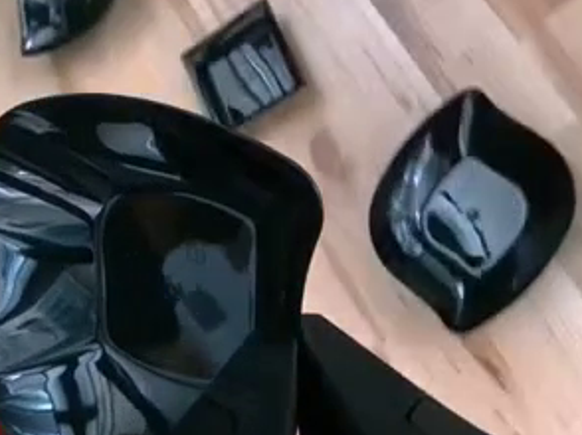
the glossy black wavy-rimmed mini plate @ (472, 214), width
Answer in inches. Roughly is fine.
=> 3
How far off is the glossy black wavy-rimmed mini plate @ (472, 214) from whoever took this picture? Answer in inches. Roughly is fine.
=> 11
